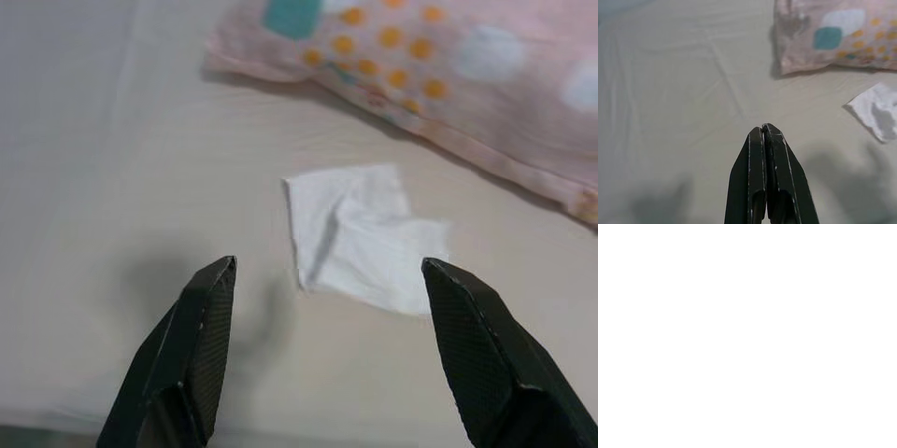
Q: Report the depth value at the point at (161, 153).
A: roughly 35.8 cm
Q: Estimate the true distance between the point at (201, 160) and the tissue at (359, 238).
A: roughly 16.3 cm
Q: What's the depth to the tissue at (359, 238)?
A: roughly 29.2 cm
Q: Camera-to-point at (201, 160) range?
A: roughly 34.9 cm
